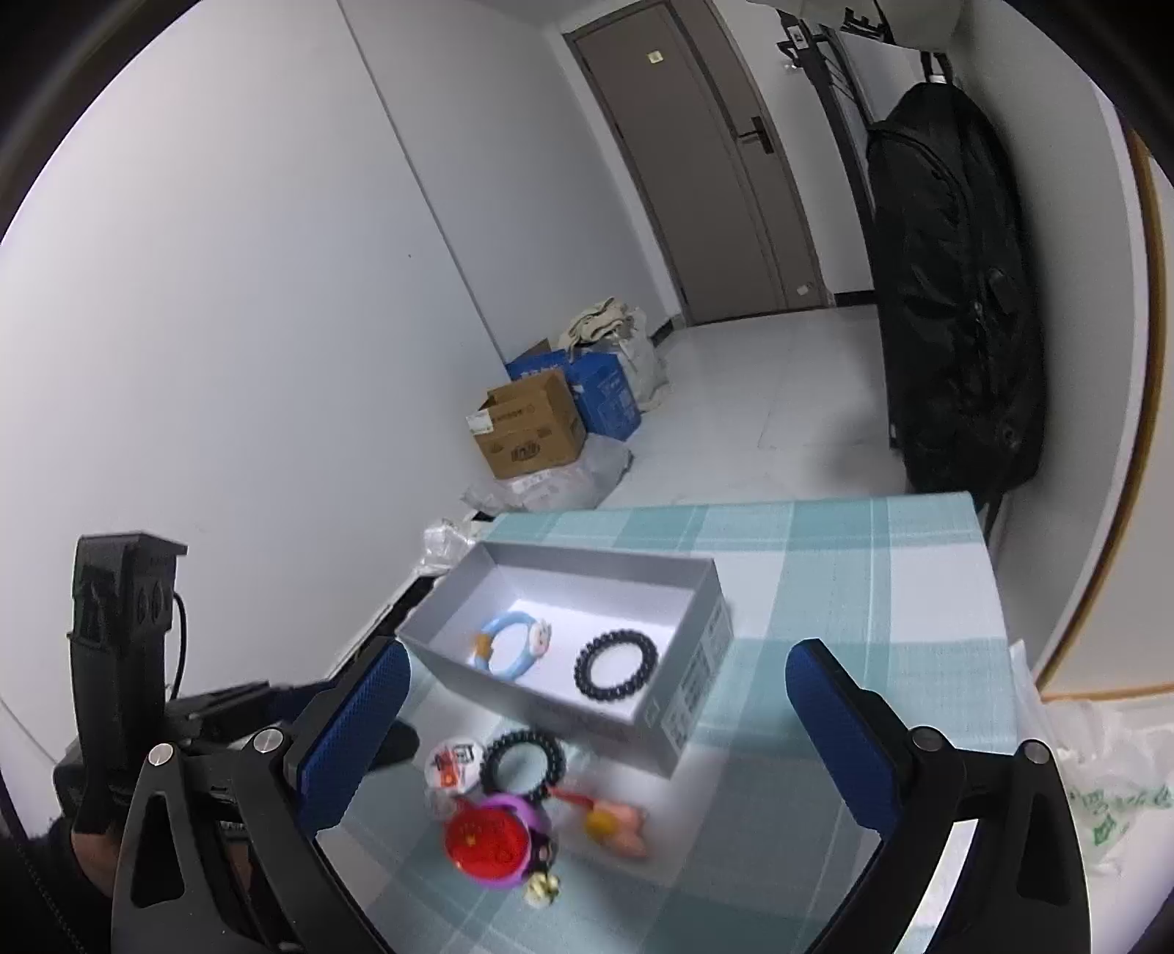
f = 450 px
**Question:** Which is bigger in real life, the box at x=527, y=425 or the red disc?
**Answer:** the box

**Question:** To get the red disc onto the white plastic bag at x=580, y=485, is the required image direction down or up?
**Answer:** up

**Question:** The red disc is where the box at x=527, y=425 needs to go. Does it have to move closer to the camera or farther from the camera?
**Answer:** closer

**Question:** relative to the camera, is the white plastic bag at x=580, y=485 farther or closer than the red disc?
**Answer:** farther

